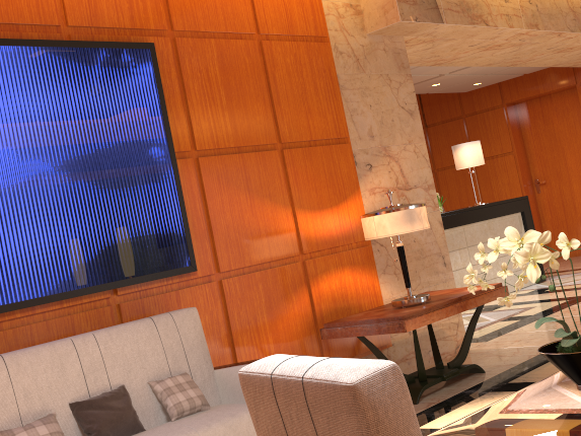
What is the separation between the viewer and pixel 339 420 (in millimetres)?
1732

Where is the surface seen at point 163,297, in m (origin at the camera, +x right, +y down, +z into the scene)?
(-0.76, 0.48, 5.41)

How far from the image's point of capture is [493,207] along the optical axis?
1120 centimetres

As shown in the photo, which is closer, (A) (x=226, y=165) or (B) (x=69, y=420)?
(B) (x=69, y=420)

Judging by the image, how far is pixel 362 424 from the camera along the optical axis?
167 centimetres

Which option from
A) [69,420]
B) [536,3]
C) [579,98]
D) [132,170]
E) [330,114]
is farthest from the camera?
[579,98]

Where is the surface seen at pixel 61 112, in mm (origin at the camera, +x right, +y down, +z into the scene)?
(-1290, -597, 5030)

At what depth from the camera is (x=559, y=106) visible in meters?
14.6

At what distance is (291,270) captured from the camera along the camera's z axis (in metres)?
6.22

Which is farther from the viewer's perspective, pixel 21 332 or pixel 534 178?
pixel 534 178

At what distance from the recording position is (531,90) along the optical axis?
1449 cm

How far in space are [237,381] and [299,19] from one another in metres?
2.93

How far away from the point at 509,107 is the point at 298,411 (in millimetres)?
13728

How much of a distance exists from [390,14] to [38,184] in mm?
3485

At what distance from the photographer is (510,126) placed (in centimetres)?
1485

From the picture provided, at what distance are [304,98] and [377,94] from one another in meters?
0.96

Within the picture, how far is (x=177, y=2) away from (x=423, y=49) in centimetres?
336

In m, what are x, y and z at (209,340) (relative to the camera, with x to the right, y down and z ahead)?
(-0.50, 0.76, 5.61)

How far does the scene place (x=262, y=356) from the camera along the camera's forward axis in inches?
233

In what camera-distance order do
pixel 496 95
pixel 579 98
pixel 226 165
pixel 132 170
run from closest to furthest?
pixel 132 170 → pixel 226 165 → pixel 579 98 → pixel 496 95

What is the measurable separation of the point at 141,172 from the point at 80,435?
161cm

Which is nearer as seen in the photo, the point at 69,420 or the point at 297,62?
the point at 69,420

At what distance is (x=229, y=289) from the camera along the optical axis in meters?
5.79
